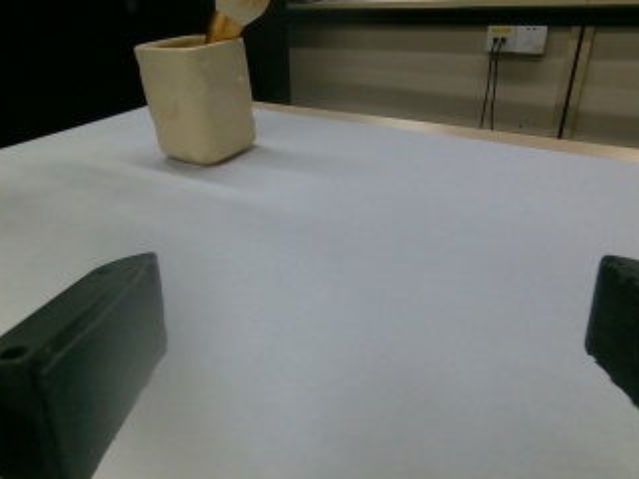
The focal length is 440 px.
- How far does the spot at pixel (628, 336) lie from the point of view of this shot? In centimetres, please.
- 7.7 centimetres
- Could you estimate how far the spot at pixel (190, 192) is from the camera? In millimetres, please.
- 378 millimetres
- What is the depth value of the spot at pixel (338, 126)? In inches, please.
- 20.0 inches
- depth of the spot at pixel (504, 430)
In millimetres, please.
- 164 millimetres
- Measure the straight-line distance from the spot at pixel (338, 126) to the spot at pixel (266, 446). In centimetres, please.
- 40.3 centimetres
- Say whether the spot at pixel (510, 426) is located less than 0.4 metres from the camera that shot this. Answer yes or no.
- Yes
